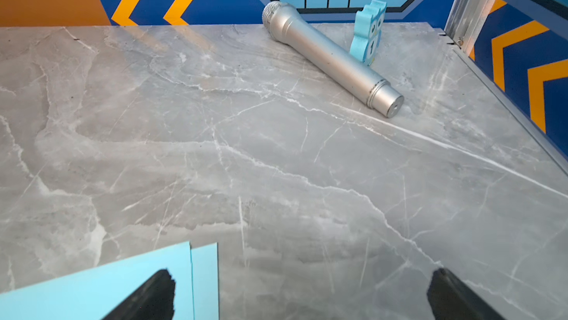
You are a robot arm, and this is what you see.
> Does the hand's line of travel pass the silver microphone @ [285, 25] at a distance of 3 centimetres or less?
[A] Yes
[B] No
B
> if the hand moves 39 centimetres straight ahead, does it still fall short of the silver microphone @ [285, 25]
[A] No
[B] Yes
A
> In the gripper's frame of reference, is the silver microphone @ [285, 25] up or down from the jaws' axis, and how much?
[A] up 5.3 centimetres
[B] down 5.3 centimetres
A
